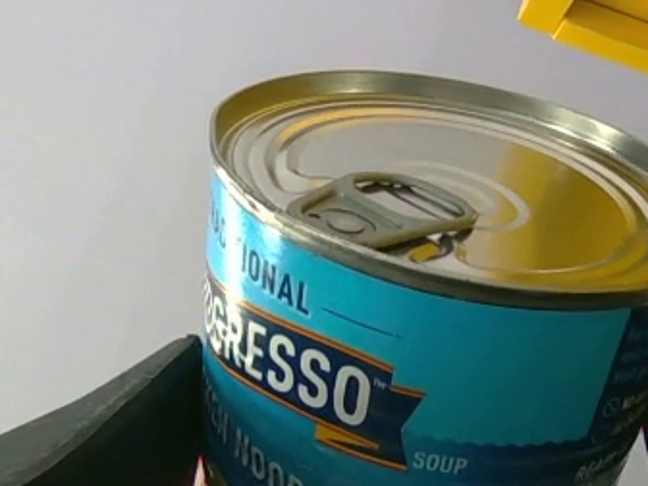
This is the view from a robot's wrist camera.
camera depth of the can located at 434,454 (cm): 9.7
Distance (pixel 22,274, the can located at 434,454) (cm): 66.9
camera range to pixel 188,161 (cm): 72.5
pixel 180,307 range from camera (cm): 69.9
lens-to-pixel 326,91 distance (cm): 14.0
